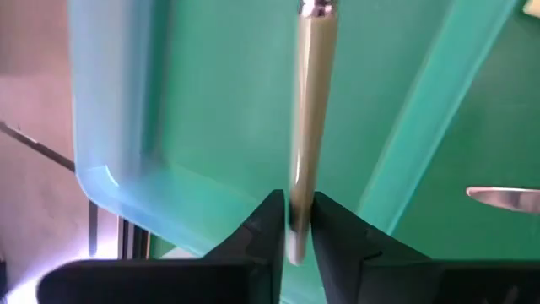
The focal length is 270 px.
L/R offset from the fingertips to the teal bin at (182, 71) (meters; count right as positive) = -0.075
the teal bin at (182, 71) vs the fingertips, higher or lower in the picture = higher
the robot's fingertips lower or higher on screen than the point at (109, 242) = higher
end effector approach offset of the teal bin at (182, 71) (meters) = 0.109
